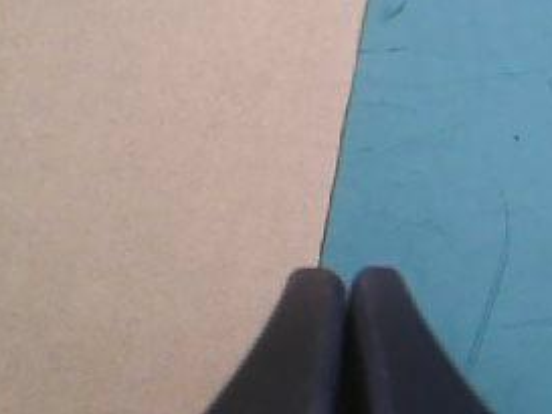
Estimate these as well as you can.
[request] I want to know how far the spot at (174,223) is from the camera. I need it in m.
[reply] The spot at (174,223) sits about 0.259 m away.
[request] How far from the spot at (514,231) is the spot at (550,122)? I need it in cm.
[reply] About 3.0 cm, straight-line.
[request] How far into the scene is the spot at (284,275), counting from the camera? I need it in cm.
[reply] Approximately 25.6 cm.
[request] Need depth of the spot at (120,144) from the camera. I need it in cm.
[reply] That's 26.3 cm.
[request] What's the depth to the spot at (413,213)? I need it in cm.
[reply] 25.5 cm from the camera.
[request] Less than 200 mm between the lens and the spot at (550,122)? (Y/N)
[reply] N
